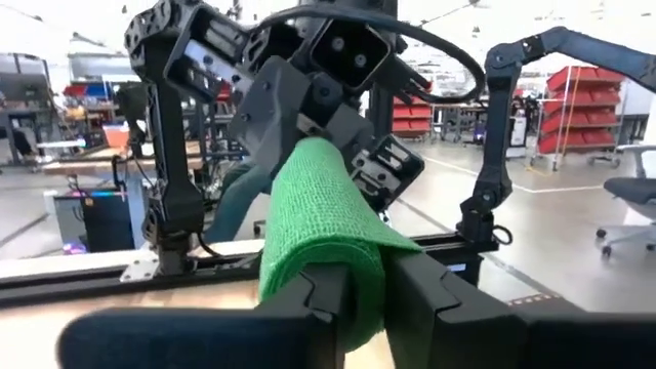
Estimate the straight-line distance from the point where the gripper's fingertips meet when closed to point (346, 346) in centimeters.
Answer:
3.3

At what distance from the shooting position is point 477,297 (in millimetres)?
62

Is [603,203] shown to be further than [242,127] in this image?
Yes

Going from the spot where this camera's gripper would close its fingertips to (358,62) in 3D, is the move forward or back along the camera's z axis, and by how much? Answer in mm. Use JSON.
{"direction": "forward", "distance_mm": 120}

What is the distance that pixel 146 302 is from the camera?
51.9cm

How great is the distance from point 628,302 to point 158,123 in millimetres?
2336

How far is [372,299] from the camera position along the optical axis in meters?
0.085

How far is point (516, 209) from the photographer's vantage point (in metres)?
3.215

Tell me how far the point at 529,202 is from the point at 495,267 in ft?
5.601

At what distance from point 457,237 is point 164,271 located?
577mm

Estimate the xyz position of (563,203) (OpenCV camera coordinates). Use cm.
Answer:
(242.0, 17.0, 341.6)

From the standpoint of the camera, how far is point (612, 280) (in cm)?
196.3

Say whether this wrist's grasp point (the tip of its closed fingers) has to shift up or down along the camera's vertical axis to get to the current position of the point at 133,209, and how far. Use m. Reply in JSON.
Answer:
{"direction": "down", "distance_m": 0.117}

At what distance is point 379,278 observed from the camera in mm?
83

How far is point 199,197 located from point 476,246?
545 mm

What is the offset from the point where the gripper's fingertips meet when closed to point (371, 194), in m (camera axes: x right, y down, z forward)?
(0.021, -0.014, 0.142)

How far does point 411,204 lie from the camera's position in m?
3.340

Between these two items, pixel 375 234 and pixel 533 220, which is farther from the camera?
pixel 533 220

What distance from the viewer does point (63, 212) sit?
203.4 cm

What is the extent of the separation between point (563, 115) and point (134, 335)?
18.514 ft

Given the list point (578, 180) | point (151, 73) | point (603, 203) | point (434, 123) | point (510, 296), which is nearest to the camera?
point (151, 73)

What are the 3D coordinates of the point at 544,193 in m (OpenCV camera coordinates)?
(2.443, 0.070, 3.750)

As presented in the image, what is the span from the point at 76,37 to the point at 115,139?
3.199m

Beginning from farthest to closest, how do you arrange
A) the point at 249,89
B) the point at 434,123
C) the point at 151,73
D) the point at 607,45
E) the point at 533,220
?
the point at 434,123
the point at 533,220
the point at 607,45
the point at 151,73
the point at 249,89

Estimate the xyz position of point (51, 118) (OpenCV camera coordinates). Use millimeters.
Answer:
(-3635, -897, 4290)

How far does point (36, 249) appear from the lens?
93.30 inches

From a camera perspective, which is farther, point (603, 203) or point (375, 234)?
point (603, 203)
